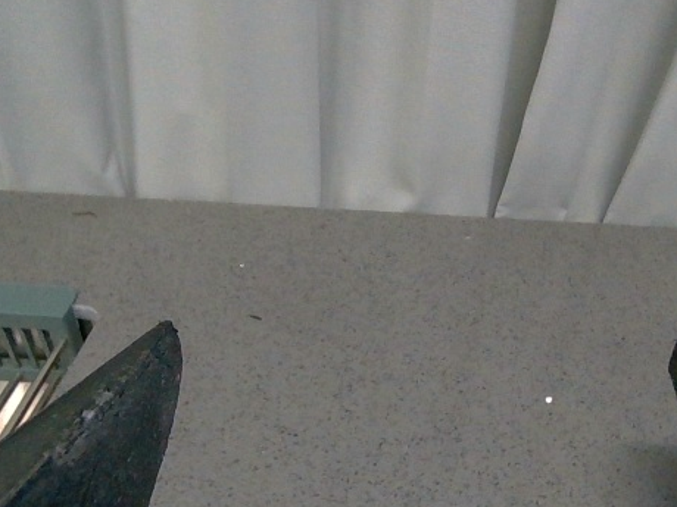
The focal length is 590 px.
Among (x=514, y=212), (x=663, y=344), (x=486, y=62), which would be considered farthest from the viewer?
(x=514, y=212)

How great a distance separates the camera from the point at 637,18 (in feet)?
1.773

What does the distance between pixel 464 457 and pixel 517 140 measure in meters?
0.352

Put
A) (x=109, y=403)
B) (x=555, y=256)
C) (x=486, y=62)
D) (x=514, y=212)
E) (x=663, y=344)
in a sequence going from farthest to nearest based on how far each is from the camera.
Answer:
(x=514, y=212) > (x=555, y=256) > (x=486, y=62) > (x=663, y=344) > (x=109, y=403)

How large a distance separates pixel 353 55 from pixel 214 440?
1.240 feet

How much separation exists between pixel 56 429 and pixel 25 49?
2.049ft

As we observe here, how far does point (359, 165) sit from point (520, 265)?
0.662 feet

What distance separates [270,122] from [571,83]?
30.9cm

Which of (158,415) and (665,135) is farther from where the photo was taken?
(665,135)

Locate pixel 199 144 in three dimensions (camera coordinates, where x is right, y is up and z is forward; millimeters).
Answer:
(-150, 118, 641)

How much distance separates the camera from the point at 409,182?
0.650 meters

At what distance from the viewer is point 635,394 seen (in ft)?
1.494

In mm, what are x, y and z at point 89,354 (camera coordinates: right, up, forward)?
(-199, -81, 481)

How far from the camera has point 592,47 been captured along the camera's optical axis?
54.6 centimetres

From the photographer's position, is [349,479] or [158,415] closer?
[158,415]

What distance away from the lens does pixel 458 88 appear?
0.580m

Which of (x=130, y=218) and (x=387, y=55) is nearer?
(x=387, y=55)

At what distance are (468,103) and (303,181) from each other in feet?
0.646

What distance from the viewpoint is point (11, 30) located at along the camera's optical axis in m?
0.575

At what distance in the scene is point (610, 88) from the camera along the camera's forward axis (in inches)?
22.81

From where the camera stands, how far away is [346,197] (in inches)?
26.29

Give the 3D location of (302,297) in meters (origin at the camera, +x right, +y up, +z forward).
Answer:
(-0.032, -0.040, 0.542)

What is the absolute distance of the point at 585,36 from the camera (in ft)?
1.768
